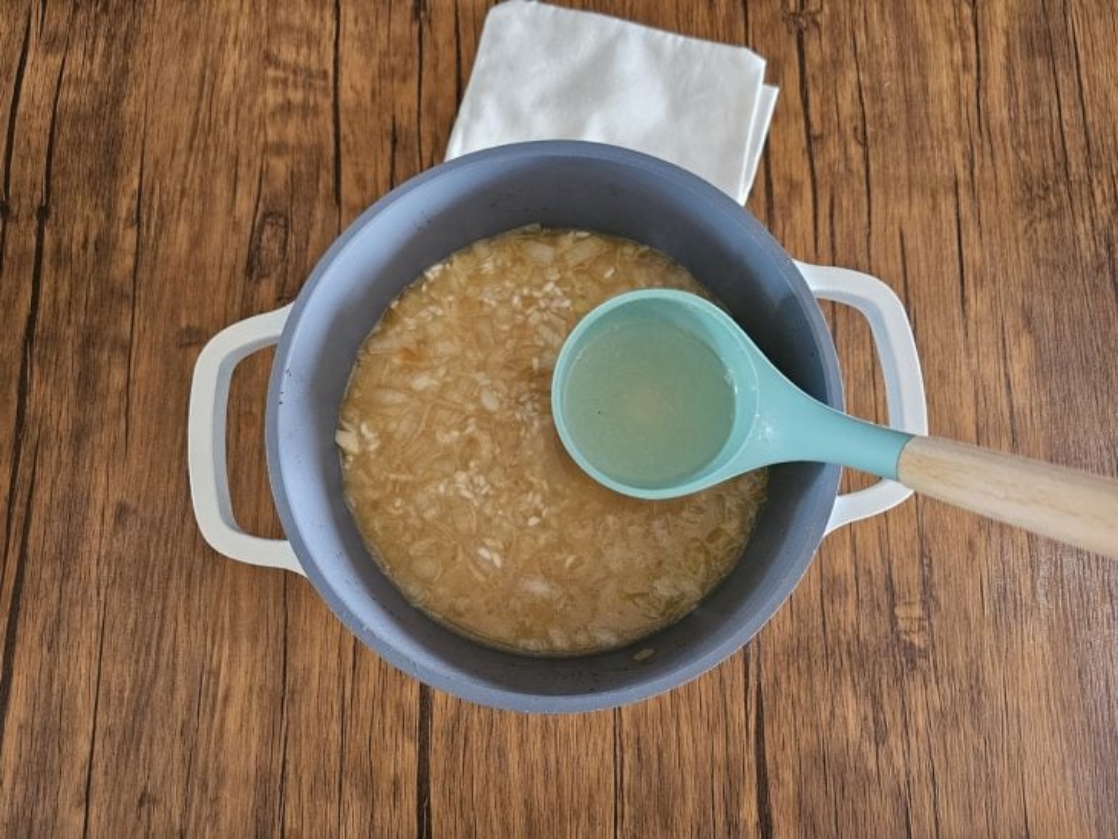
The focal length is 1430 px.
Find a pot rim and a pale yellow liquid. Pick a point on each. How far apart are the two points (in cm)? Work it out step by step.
Pot rim: pixel (798, 536), depth ≈ 60.2 cm
Pale yellow liquid: pixel (648, 403), depth ≈ 65.3 cm
Difference across the image ≈ 8.3 cm
Depth difference = 65.3 - 60.2 = 5.1 cm
Distance = sqrt(difference across the image^2 + depth difference^2) = sqrt(8.3^2 + 5.1^2) = 9.7 cm
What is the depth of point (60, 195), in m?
0.75
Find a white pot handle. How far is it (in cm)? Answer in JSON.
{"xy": [892, 369], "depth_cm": 64.5}
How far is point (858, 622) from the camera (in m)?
0.72
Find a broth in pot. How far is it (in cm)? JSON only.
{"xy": [509, 458], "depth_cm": 66.3}
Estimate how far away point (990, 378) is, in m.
0.74
